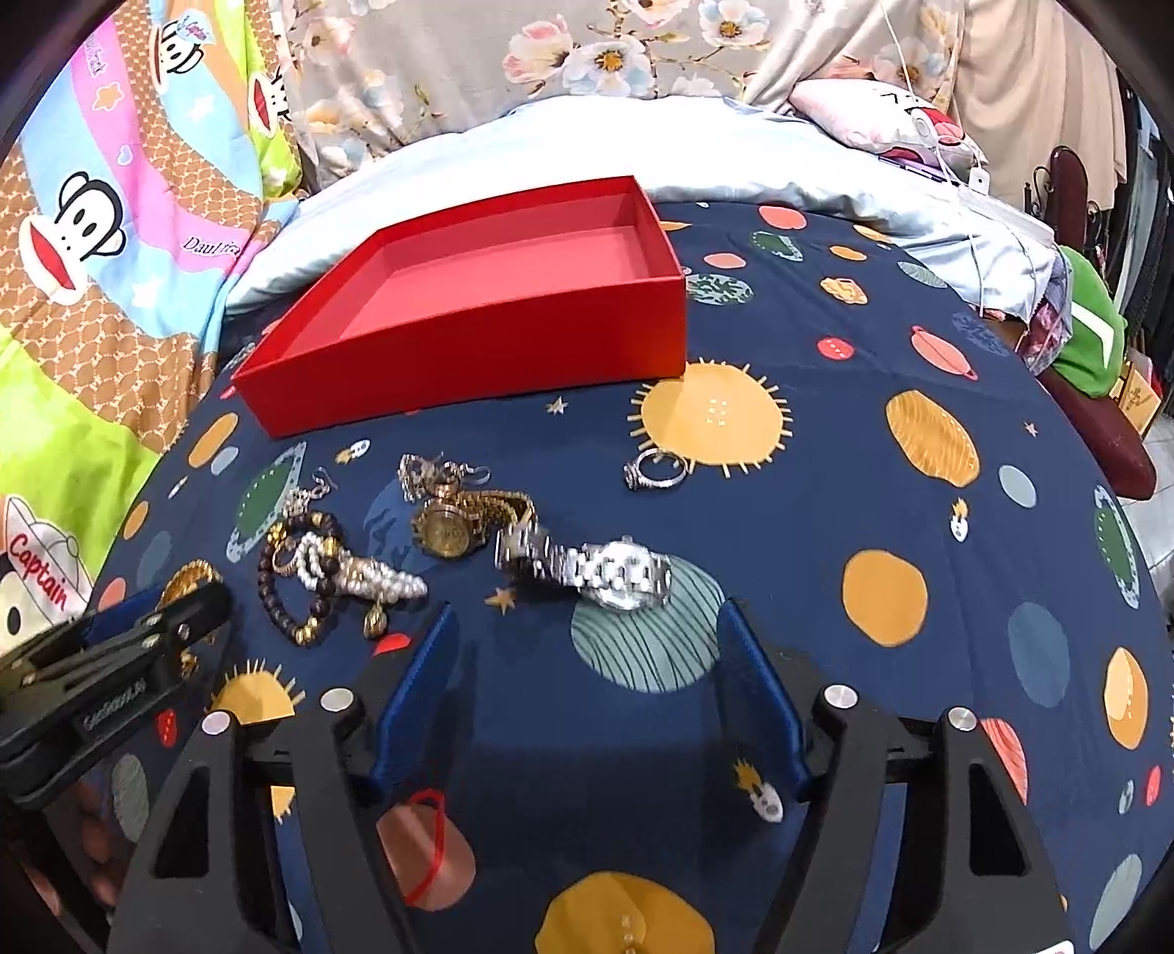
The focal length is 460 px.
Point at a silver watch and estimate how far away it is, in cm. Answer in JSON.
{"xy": [621, 574], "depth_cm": 14.0}
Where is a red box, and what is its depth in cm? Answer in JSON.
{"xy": [569, 273], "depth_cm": 29.9}
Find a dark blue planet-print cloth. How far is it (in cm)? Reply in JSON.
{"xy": [907, 511], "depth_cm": 14.5}
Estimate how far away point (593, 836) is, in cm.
9.8
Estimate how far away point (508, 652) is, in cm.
13.7
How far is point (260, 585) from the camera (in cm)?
16.1
